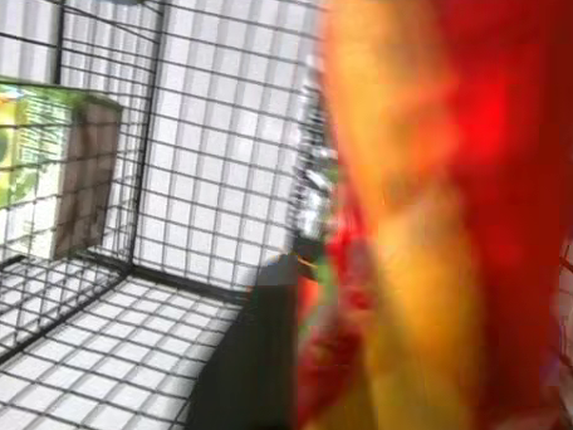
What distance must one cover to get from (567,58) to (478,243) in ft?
0.104

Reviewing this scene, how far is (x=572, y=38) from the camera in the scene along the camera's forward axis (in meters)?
0.076

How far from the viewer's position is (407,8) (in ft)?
0.264

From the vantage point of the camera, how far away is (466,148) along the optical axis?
0.077 meters

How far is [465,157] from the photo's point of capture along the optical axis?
77 mm

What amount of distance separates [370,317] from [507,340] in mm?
21

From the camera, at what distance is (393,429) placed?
74 mm

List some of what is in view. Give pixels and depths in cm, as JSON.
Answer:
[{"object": "bag", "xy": [460, 238], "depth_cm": 7.7}]

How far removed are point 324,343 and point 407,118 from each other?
40 millimetres

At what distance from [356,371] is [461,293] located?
2.1cm

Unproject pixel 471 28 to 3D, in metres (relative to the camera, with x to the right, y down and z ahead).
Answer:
(0.029, -0.029, 0.077)

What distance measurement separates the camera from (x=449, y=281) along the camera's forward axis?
77 millimetres

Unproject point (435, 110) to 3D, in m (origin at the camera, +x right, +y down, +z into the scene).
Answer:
(0.024, -0.017, 0.078)

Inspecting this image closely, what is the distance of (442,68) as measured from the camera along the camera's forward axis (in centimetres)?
7.8

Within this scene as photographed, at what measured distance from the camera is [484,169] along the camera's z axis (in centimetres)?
7.6
